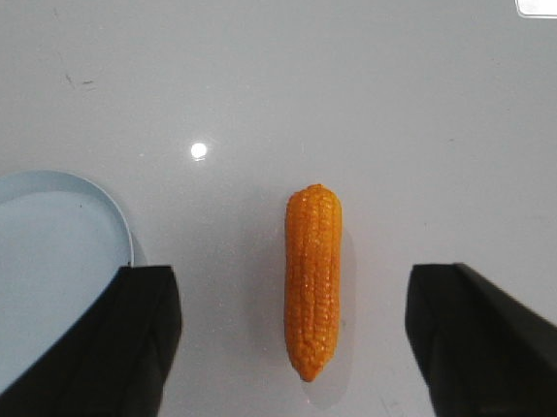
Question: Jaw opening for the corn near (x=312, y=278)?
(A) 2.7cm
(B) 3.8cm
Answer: B

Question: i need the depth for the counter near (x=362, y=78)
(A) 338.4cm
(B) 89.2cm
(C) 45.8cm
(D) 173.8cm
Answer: C

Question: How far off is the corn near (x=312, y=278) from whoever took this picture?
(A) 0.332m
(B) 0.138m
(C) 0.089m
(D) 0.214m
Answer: A

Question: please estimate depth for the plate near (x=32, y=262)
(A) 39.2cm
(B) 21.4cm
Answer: A

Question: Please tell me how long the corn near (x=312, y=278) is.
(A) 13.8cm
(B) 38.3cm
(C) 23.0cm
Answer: A

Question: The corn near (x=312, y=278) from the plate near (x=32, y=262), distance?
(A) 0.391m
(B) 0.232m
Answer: B

